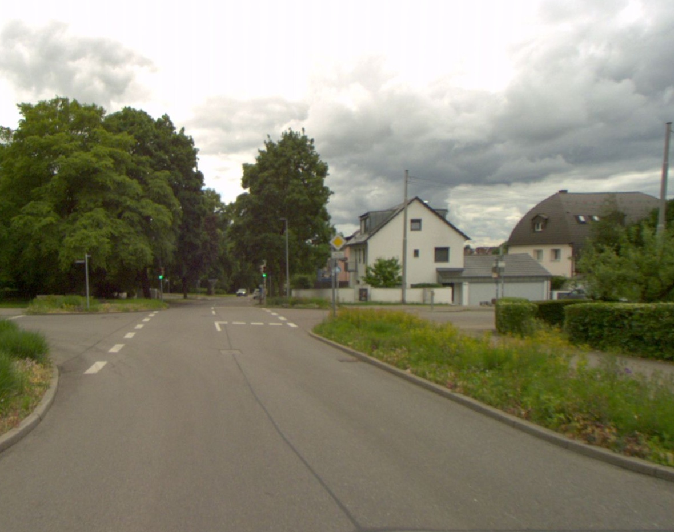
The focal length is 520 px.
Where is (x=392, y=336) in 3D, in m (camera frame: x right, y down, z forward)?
(1.30, 1.91, 14.81)

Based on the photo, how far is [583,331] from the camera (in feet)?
49.3

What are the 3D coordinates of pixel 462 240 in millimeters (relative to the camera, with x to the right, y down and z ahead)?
(9650, -2043, 48131)

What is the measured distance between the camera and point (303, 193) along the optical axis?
4001cm

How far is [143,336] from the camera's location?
16.0 meters

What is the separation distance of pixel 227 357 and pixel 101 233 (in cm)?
2232

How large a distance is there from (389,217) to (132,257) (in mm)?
25653

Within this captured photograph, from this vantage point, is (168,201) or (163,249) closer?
(163,249)

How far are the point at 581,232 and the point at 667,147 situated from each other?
3049cm

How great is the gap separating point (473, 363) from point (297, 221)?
3104 cm

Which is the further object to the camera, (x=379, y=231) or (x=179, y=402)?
(x=379, y=231)

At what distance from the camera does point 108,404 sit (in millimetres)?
7148

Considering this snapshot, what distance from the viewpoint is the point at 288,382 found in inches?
383

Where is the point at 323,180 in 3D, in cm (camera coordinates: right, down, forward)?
(-160, -675, 4286)

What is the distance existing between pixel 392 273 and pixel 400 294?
2896 mm

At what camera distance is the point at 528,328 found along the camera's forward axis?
18.1 metres

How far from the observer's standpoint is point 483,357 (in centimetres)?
1073

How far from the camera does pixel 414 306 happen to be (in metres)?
38.0

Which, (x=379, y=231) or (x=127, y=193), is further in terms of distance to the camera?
(x=379, y=231)

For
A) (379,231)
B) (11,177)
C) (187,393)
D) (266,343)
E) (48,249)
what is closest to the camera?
(187,393)

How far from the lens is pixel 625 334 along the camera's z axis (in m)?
14.0

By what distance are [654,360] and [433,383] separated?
6.44 meters

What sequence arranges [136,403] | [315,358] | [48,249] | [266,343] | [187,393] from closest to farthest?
[136,403], [187,393], [315,358], [266,343], [48,249]
